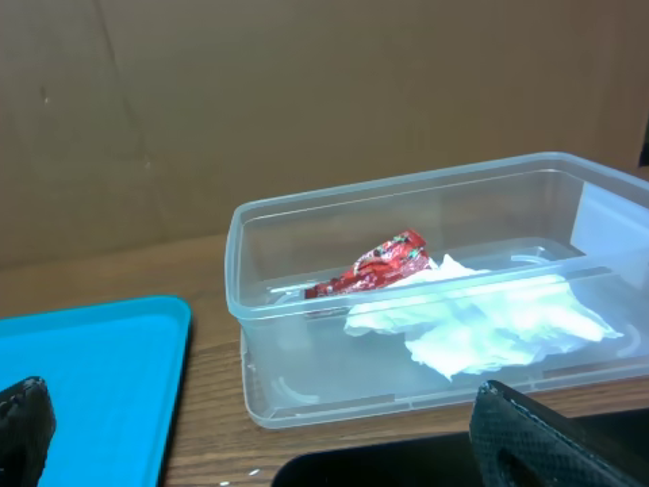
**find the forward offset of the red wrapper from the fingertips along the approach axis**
30 cm

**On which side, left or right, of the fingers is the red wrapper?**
Right

